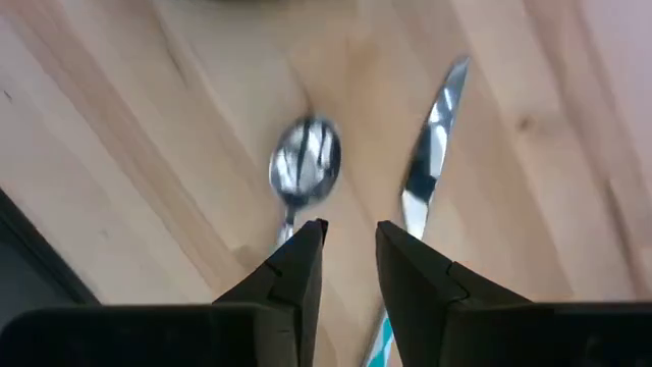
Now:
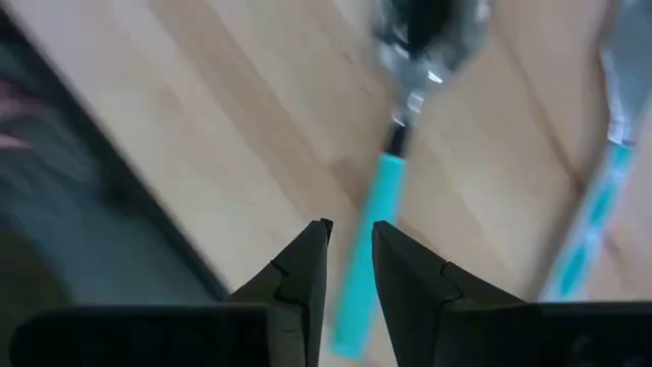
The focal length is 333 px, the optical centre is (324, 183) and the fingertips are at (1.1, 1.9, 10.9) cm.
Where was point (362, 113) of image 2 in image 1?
[261, 217]
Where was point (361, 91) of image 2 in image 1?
[261, 202]
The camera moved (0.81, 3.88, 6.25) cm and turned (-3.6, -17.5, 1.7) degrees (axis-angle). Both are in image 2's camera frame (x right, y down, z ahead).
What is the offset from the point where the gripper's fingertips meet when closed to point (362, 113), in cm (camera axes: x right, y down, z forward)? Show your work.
In image 1: (261, 217)
Lens distortion: small
Without the rotation = (261, 217) rotated by (3.6, 17.5, -1.7) degrees = (364, 196)
Parallax in y = 196 - 113 = 83 px
Pixels from centre = 196 - 183 = 13 px
Depth = (focal length * move down - pixels from centre * move ahead) / parallax = (333 * 3.88 - 13 * 6.25) / 83 = (1292.04 - 81.25) / 83 = 1210.79 / 83 = 14.6 cm
Right of the camera = (x - centre x) * depth / focal length = (362 - 324) * 14.6 / 333 = 1.7 cm
Down from the camera = (y - centre y) * depth / focal length = (113 - 183) * 14.6 / 333 = -3.1 cm
From the fingertips = (right, down, depth) - fingertips = (1.7, -3.1, 14.6) - (1.1, 1.9, 10.9) = (0.6, -5.0, 3.7) cm
Would the fingertips close on that exact spot? no
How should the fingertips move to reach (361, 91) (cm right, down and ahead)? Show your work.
In image 1: (261, 202)
Lens distortion: small
Without the rotation = (261, 202) rotated by (3.6, 17.5, -1.7) degrees = (364, 181)
Parallax in y = 181 - 91 = 90 px
Pixels from centre = 181 - 183 = -2 px
Depth = (focal length * move down - pixels from centre * move ahead) / parallax = (333 * 3.88 - (-2) * 6.25) / 90 = (1292.04 - (-12.5)) / 90 = 1304.54 / 90 = 14.5 cm
Right of the camera = (x - centre x) * depth / focal length = (361 - 324) * 14.5 / 333 = 1.6 cm
Down from the camera = (y - centre y) * depth / focal length = (91 - 183) * 14.5 / 333 = -4.0 cm
From the fingertips = (right, down, depth) - fingertips = (1.6, -4.0, 14.5) - (1.1, 1.9, 10.9) = (0.5, -5.9, 3.6) cm
Would the fingertips close on that exact spot? no
